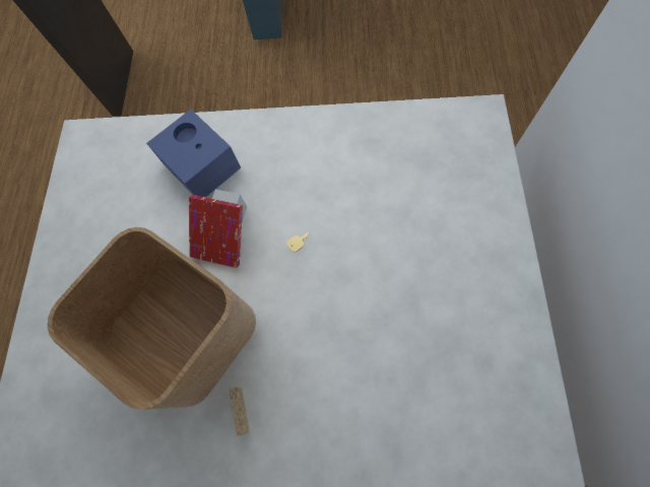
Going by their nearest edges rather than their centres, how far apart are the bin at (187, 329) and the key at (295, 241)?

4.7 in.

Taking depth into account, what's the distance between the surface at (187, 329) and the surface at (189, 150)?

12.4 in.

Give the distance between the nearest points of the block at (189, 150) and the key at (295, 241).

7.1 in.

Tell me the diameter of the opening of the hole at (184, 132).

1.7 in.

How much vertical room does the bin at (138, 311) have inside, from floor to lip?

5.7 in.

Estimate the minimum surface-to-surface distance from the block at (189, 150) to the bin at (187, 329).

4.6 in.

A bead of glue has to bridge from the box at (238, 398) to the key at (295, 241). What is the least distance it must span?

9.5 in.

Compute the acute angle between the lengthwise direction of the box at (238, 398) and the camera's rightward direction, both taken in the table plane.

75 degrees.

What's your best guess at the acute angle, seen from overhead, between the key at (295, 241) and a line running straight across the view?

38 degrees.

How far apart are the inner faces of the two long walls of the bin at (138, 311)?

7.1 in.

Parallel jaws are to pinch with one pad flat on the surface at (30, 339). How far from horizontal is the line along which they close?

90 degrees.

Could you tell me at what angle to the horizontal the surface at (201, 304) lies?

0 degrees.

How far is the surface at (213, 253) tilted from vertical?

47 degrees.

